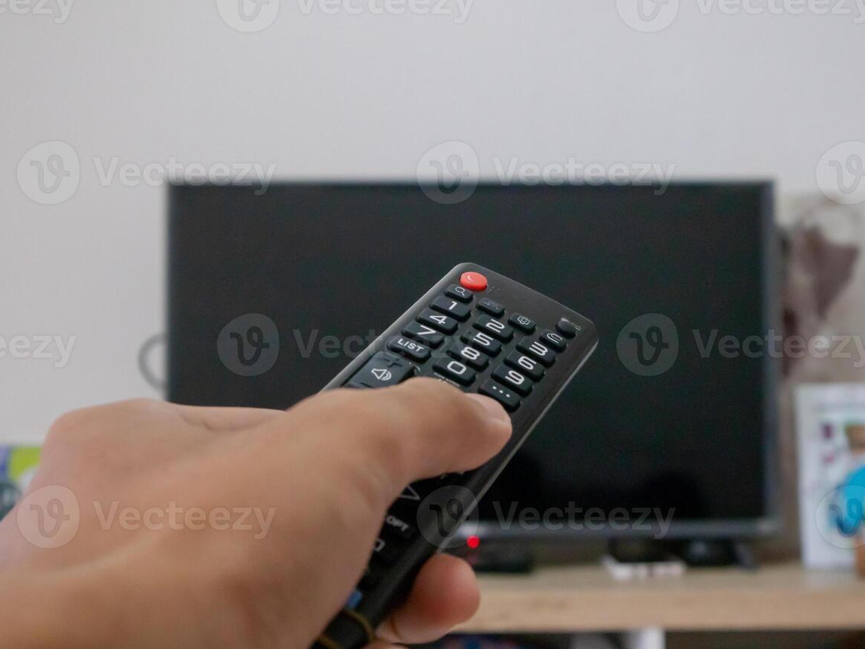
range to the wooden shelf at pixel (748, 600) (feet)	4.3
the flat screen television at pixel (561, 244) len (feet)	2.5
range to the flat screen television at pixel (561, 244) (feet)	4.8
